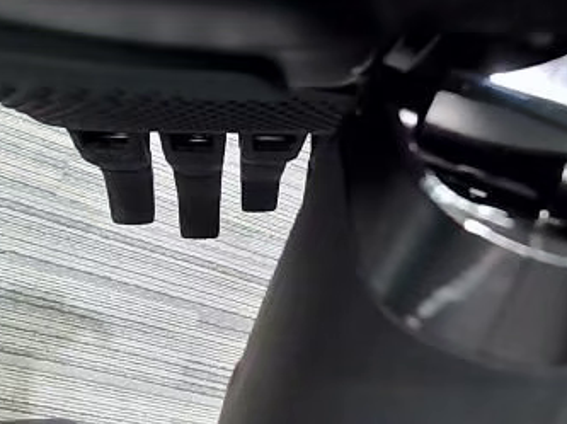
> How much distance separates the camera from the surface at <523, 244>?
6.2 centimeters.
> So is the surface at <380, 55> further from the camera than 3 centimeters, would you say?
Yes.
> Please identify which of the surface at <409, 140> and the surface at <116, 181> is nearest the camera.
The surface at <409, 140>.
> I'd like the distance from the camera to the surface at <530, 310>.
6.5 centimeters.
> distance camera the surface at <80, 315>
57.8 centimeters.
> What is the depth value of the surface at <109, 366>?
58.2 centimeters.
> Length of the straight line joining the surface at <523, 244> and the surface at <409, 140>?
1.9 centimeters.
